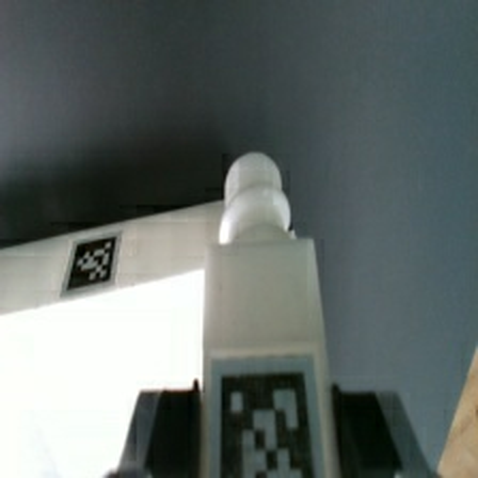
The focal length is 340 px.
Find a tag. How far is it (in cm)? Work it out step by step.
Location: (92, 259)
Endpoints: (70, 261), (115, 268)
Apparent size = sqrt((115 - 70)**2 + (268 - 261)**2) = 46 px
Real size ~ 2.3 cm
Distance from the camera = focal length * real size / apparent size = 340 * 2.3 / 46 = 17.0 cm
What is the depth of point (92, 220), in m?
0.176
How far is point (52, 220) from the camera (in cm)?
17.2
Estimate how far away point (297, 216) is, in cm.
19.4
